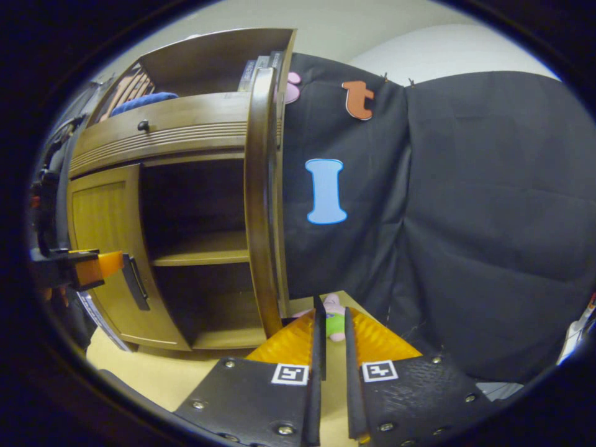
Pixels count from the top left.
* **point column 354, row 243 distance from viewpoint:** 0.910 m
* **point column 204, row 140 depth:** 0.304 m
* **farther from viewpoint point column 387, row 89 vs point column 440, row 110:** point column 387, row 89
